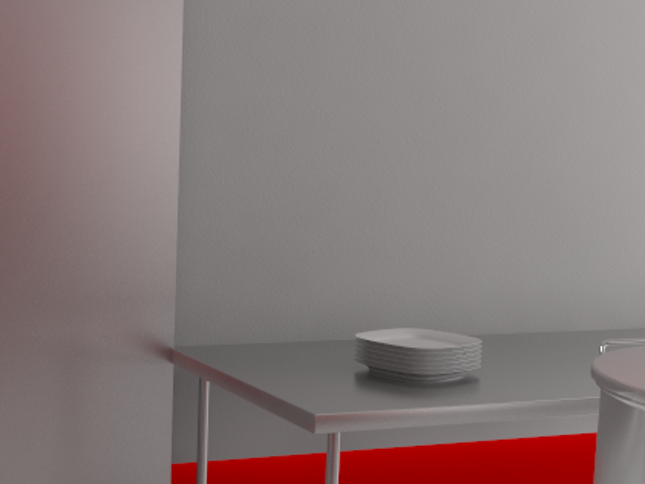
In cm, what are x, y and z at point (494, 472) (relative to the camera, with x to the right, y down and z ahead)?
(48, 65, 386)

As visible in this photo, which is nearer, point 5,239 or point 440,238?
point 5,239

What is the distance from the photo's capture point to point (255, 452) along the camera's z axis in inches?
125

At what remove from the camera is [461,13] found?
3.31 meters

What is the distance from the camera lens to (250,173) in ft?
10.2

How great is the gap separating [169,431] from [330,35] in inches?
38.3

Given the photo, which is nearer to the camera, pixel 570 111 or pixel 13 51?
pixel 13 51

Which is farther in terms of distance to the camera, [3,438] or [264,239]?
[264,239]

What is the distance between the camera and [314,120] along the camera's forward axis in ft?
10.4

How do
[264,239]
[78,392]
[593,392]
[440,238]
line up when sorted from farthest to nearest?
[440,238] → [264,239] → [78,392] → [593,392]

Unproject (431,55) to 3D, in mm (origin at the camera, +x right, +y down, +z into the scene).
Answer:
(254, -438, 3281)

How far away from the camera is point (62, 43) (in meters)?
2.80

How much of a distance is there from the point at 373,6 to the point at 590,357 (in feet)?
3.09

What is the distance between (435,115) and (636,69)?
60cm

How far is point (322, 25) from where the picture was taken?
10.3 ft

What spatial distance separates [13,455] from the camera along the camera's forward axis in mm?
2828

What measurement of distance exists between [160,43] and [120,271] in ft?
1.61

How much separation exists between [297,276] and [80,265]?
56 centimetres

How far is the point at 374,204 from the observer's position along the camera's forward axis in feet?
10.7

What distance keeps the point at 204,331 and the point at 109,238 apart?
346 mm

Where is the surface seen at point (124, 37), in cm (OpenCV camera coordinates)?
(-42, -43, 286)

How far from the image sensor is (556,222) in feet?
11.5

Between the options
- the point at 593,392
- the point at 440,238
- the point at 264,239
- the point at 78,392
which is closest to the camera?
the point at 593,392
